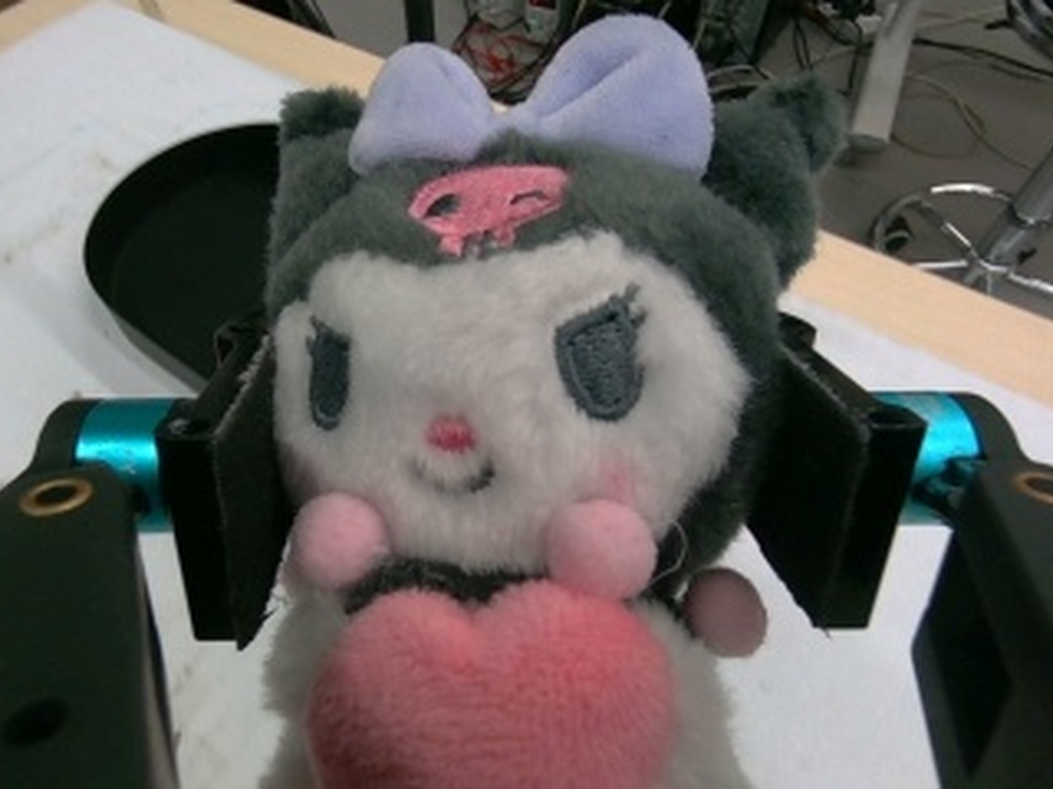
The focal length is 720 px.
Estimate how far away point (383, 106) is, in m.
0.100
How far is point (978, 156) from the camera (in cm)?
144.1
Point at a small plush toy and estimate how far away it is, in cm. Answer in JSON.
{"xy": [541, 254], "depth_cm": 8.5}
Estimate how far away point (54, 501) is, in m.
0.072
